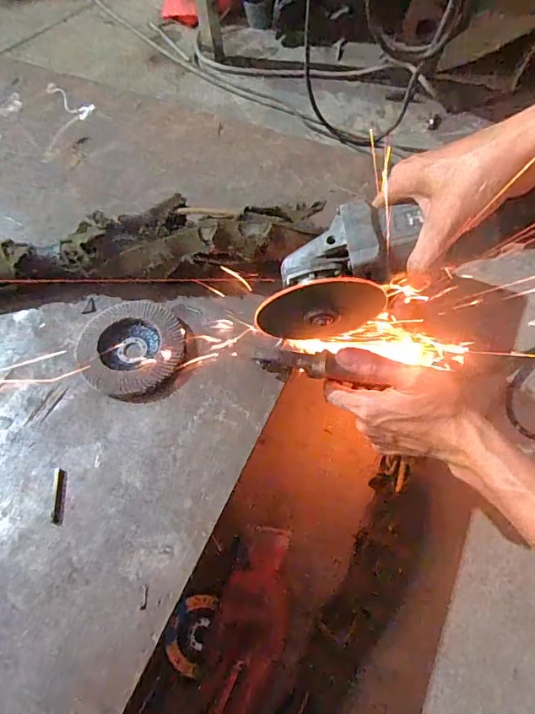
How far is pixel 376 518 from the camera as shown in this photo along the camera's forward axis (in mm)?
536

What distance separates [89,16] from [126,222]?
0.899 meters

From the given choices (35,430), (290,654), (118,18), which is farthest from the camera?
(118,18)

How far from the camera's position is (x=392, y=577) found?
0.507m

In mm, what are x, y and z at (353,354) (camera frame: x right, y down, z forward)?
(71, -2, 397)

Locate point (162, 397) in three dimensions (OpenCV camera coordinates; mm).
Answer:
(-93, 35, 421)

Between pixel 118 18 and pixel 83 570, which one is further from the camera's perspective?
pixel 118 18

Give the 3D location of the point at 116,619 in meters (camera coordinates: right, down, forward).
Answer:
(-0.108, 0.186, 0.339)

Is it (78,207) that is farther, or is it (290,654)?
(78,207)

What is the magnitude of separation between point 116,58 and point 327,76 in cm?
42.3

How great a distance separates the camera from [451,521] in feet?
1.747

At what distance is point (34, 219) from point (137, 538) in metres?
0.376

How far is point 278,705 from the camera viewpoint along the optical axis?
45.6 centimetres

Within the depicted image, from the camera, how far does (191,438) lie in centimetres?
40.4

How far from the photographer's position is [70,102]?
2.066ft

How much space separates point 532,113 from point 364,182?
0.257 metres

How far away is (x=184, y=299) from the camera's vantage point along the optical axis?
47.6 cm

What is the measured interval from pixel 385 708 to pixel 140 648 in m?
0.266

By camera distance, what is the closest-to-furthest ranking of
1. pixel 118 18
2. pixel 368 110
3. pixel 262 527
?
pixel 262 527, pixel 368 110, pixel 118 18

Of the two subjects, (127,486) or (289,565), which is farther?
(289,565)

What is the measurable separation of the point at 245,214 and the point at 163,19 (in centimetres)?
86.0

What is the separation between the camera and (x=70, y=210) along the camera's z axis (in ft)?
1.754

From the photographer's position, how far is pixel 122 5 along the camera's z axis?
1.057 m
